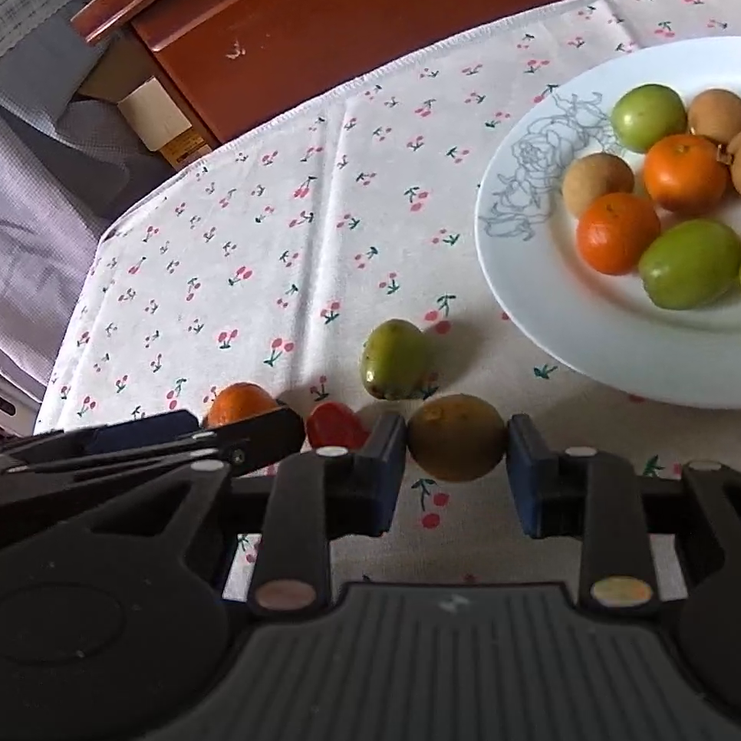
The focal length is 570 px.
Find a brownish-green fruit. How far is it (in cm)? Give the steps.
Pixel: (456, 436)
Edges: (457, 393), (457, 482)
Span in the image = 482 − 393 = 89 px
True span ≈ 2.2 cm
Distance = focal length × true span / span in the image = 570 × 2.2 / 89 = 14.1 cm
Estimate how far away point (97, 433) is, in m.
0.199
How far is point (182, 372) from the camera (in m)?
0.278
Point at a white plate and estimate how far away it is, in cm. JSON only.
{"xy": [614, 344], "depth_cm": 17.7}
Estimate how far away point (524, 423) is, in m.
0.128
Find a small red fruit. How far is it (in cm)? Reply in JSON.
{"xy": [335, 426], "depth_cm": 19.7}
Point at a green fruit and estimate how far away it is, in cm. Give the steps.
Pixel: (393, 357)
Edges: (392, 400), (397, 319)
Span in the image = √((397 − 392)² + (400 − 319)²) = 81 px
True span ≈ 3.0 cm
Distance = focal length × true span / span in the image = 570 × 3.0 / 81 = 21.1 cm
